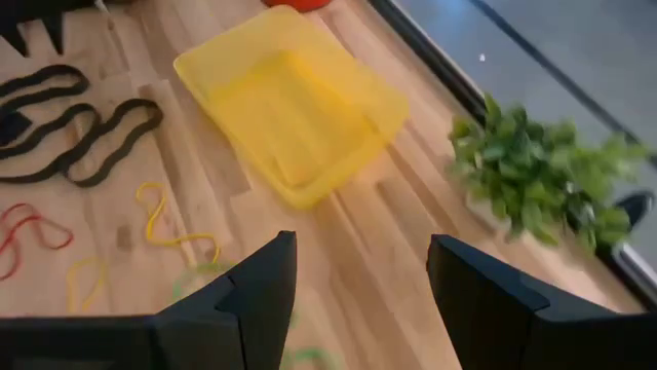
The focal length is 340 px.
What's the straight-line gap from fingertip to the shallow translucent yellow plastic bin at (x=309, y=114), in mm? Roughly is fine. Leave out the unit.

373

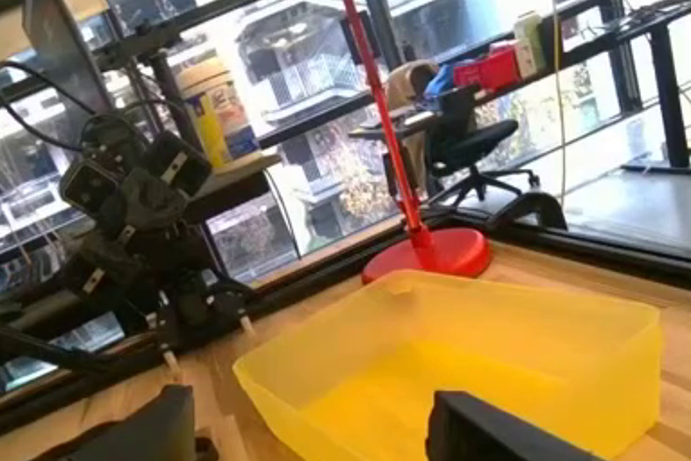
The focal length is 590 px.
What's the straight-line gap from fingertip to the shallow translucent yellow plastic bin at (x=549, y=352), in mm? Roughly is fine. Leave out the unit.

356

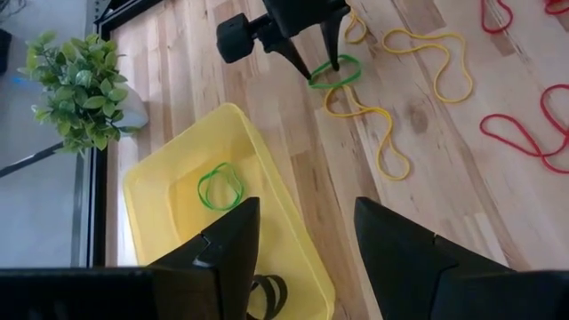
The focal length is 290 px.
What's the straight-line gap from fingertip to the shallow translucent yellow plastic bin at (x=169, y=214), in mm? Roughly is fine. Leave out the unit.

350

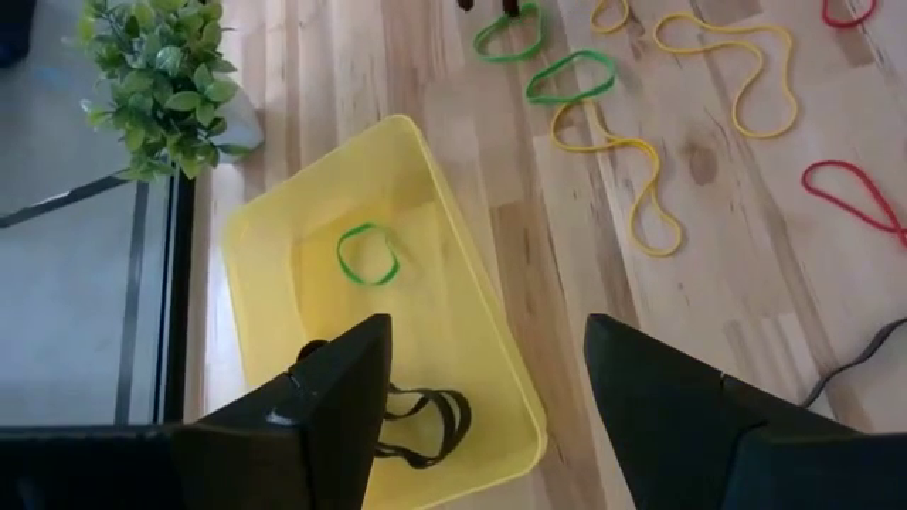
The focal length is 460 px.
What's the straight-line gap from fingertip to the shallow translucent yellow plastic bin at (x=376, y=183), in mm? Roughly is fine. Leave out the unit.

309

